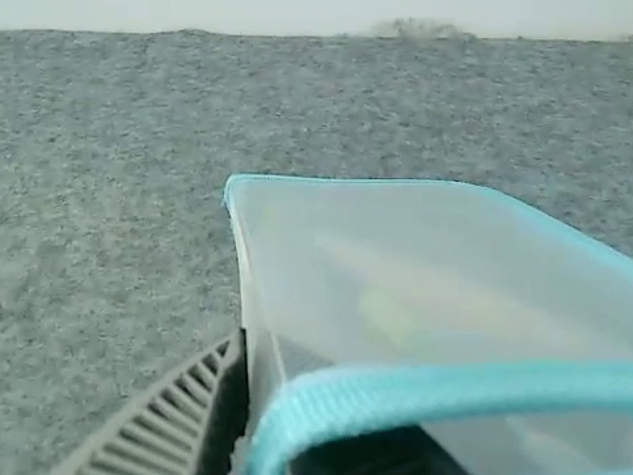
How far does the camera sit from the point at column 9, row 59 (centimetres)? Digits only.

37.4

Length of the straight line joining the point at column 9, row 59 and the point at column 406, row 224 (centimetres)? Digits only.

28.3

Where along the depth axis is the point at column 526, row 71, counting from the camera (centimetres)? Digits only.

36.0

Is the point at column 38, row 369 further away from the camera than the point at column 552, row 198?

nope

